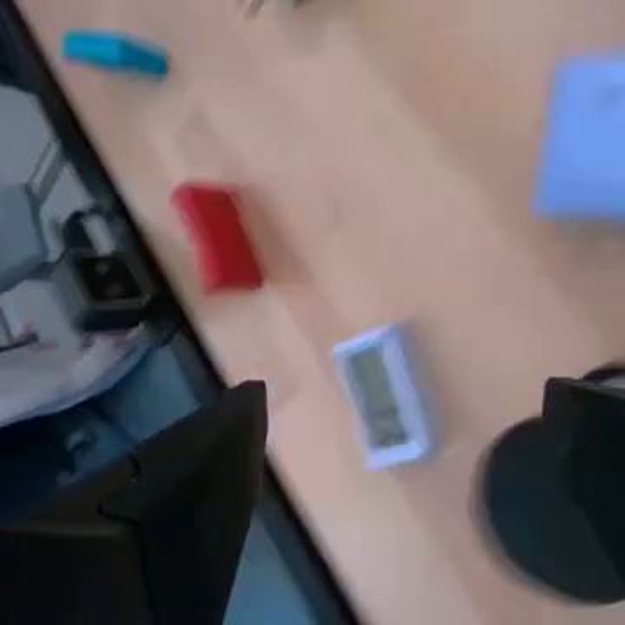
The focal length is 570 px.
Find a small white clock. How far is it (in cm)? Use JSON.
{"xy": [379, 398], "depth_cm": 26.8}
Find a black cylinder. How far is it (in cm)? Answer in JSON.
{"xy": [554, 509], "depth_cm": 13.9}
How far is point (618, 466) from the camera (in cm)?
8.2
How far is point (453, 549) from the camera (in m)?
0.265
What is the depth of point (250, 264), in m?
0.315
